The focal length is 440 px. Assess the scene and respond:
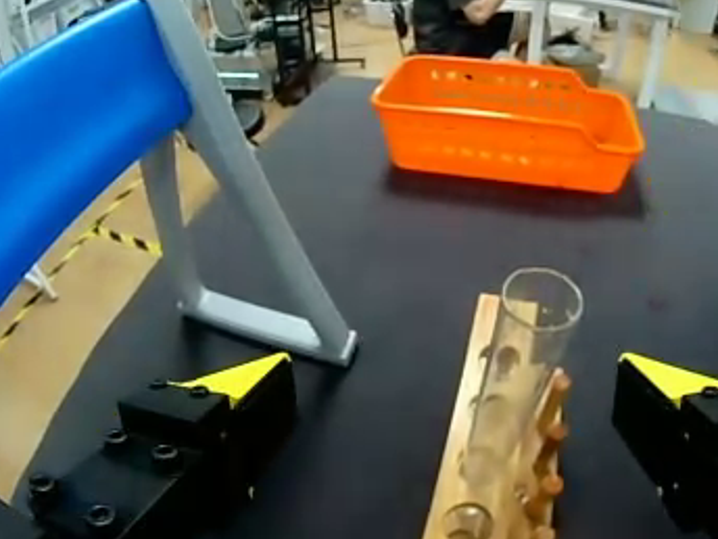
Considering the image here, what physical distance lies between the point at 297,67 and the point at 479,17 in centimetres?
138.9

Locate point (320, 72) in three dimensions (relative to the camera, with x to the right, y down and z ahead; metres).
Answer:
(-0.289, -1.260, 2.682)

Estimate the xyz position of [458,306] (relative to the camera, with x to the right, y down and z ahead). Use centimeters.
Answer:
(8.1, 3.1, 35.9)

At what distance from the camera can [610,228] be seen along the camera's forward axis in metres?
0.392

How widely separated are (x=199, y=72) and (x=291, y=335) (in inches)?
8.14

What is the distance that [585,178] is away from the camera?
16.51 inches

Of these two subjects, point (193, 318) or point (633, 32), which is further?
point (633, 32)

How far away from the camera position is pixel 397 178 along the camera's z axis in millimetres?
487

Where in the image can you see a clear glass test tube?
(531,341)

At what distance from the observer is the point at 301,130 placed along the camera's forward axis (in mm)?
592

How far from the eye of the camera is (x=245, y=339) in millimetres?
361

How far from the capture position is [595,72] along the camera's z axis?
76.29 inches

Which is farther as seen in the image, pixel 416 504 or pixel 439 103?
pixel 439 103

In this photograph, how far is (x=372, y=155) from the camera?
52.7cm

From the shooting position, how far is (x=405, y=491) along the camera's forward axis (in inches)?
10.26

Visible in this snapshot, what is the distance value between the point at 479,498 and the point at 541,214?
0.323 metres

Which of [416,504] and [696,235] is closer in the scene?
[416,504]

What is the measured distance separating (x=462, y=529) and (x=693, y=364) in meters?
0.245
